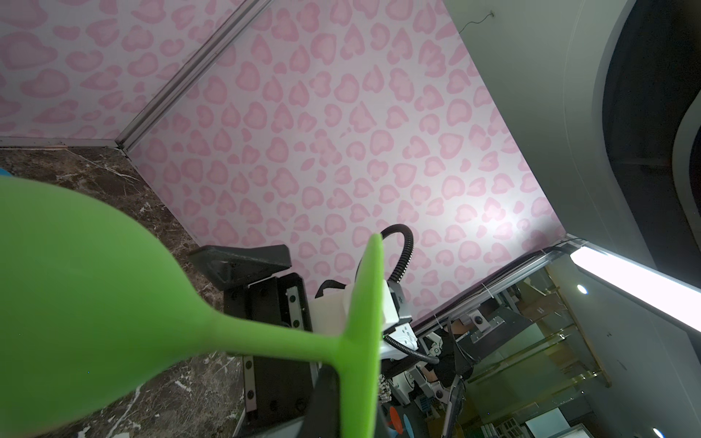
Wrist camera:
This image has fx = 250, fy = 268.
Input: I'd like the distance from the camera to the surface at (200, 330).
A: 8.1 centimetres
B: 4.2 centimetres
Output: A
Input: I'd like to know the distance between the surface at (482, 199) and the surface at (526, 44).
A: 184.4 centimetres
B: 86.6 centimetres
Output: A
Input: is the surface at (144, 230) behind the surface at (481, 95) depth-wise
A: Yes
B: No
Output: B
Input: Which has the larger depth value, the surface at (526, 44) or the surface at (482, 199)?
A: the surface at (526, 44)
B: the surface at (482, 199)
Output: A
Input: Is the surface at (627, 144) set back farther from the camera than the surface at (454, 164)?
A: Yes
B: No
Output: A
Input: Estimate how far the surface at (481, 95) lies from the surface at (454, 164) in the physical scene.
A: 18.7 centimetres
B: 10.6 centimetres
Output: A
